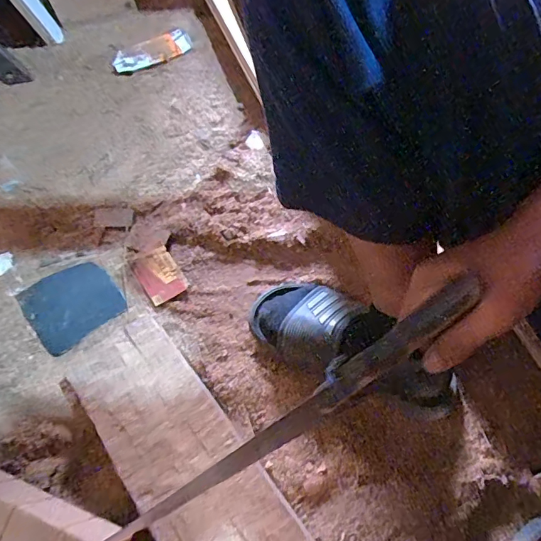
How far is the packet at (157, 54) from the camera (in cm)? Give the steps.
Opposite edges: (112, 67), (190, 38)
True size ≈ 15.7 cm
Apparent size = √((190 − 112)² + (67 − 38)²) = 83 px
Focal length ≈ 440 px
Depth = focal length × true size ÷ apparent size = 440 × 15.7 ÷ 83 = 83.2 cm
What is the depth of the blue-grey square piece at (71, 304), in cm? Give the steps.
Opposite edges: (32, 329), (112, 278)
True size ≈ 12.8 cm
Apparent size = √((112 − 32)² + (329 − 278)²) = 95 px
Depth = focal length × true size ÷ apparent size = 440 × 12.8 ÷ 95 = 59.3 cm
